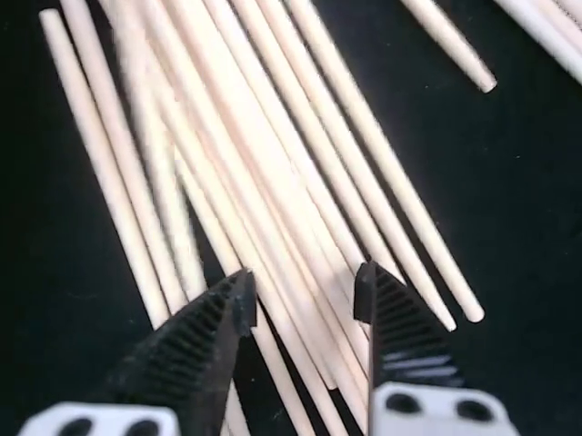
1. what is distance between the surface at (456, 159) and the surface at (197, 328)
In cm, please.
about 9.7 cm
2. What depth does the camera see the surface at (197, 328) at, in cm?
about 10.0 cm
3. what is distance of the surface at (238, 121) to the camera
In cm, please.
about 11.8 cm
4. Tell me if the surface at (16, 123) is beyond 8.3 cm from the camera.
yes
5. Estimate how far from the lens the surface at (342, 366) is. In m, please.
about 0.147 m
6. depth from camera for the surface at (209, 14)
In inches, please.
about 4.3 in
